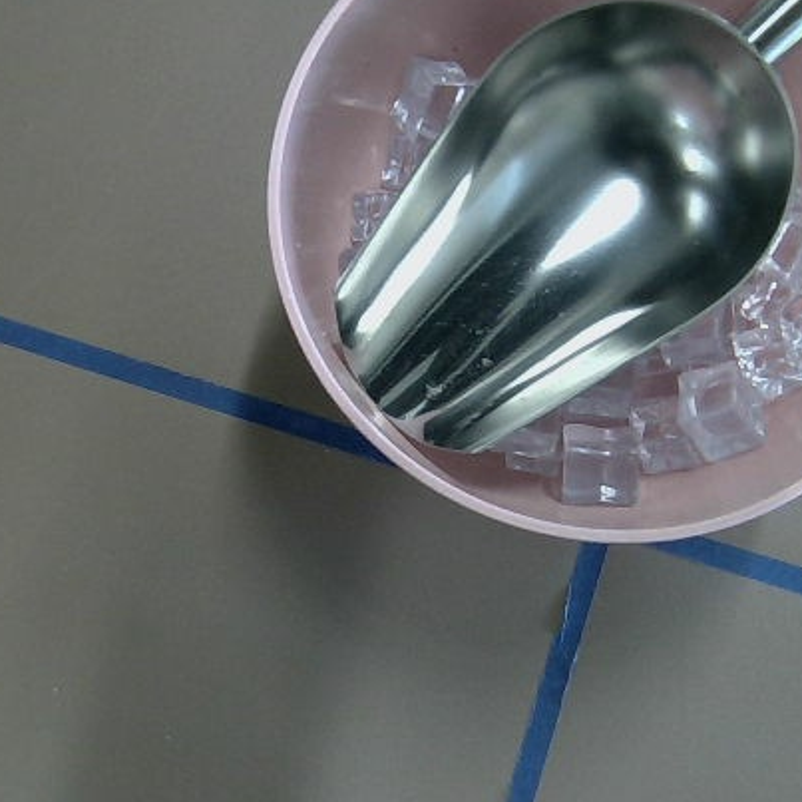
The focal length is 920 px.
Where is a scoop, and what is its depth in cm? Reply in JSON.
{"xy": [607, 184], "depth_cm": 28.4}
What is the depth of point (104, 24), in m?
0.37
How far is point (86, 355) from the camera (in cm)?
36.1
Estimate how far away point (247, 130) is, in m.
0.37
